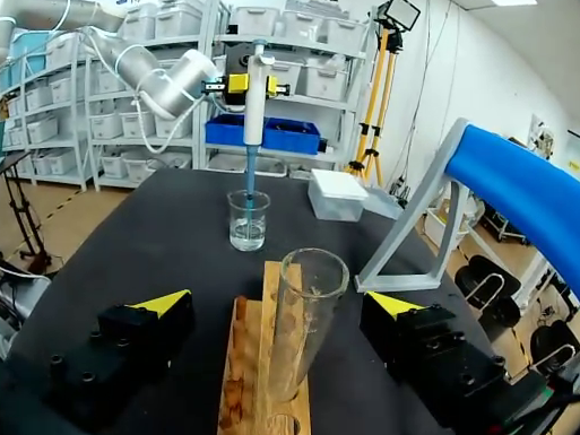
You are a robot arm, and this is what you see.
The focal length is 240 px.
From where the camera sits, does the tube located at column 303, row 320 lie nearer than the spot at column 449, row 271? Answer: Yes
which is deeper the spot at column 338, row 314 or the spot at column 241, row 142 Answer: The spot at column 241, row 142
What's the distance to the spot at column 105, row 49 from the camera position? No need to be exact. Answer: 360 millimeters
